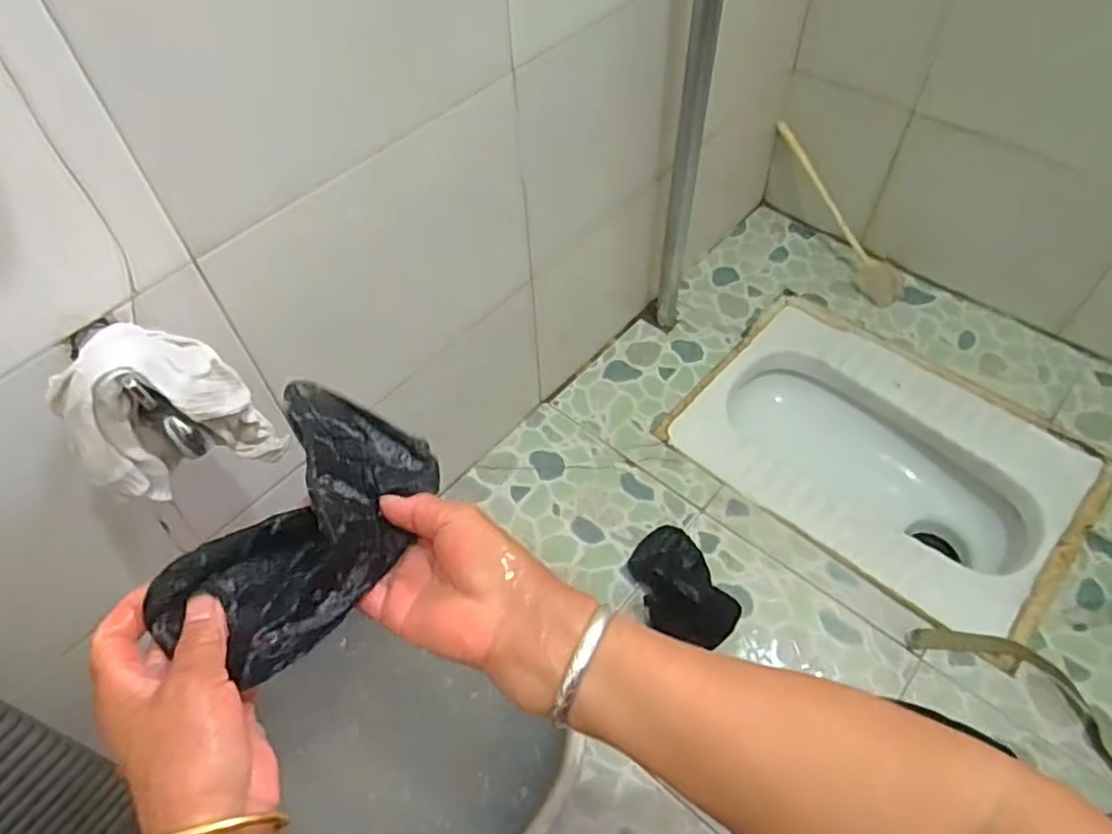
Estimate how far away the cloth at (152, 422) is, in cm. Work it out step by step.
Edge pixels: (69, 438), (288, 438)
Real size ≈ 13.1 cm
Size in the image = 288 - 69 = 219 px
Focal length ≈ 690 px
Depth = focal length · real size / size in the image = 690 · 13.1 / 219 = 41.3 cm
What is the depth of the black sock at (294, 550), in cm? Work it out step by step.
Edge pixels: (347, 398), (170, 658)
Real size ≈ 16.6 cm
Size in the image = √((347 - 170)² + (658 - 398)²) = 315 px
Depth = focal length · real size / size in the image = 690 · 16.6 / 315 = 36.4 cm
